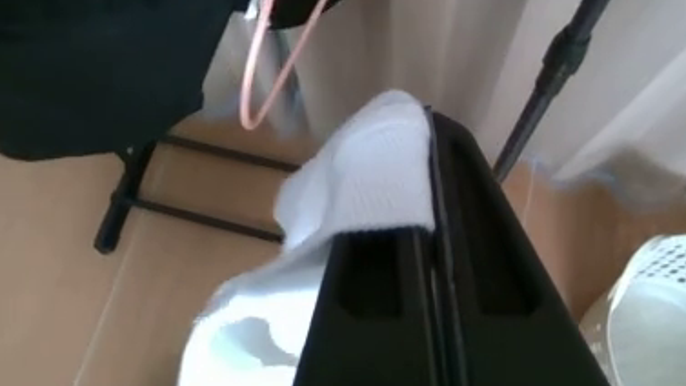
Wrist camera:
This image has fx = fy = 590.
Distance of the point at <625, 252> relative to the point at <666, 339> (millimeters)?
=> 198
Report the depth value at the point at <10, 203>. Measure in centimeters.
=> 141.1
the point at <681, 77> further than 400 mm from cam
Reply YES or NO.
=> YES
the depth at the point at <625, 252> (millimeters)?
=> 1301
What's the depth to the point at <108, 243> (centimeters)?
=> 134.0
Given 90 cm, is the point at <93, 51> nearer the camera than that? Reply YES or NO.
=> YES
